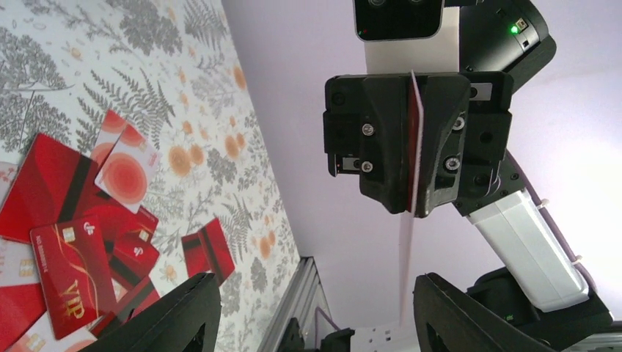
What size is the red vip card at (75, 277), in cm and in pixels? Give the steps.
Actual span ≈ 8.5 cm
Edge pixels: (63, 223), (86, 324)
Apparent span = √((86 − 63)² + (324 − 223)²) = 104 px
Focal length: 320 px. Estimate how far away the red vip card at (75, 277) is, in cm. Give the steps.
Depth = focal length × actual span / apparent span = 320 × 8.5 / 104 = 26.2 cm
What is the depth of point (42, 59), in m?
0.270
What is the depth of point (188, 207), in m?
0.411
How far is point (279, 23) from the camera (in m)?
0.678
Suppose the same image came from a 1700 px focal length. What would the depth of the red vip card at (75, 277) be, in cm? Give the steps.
Depth = focal length × actual span / apparent span = 1700 × 8.5 / 104 = 138.9 cm
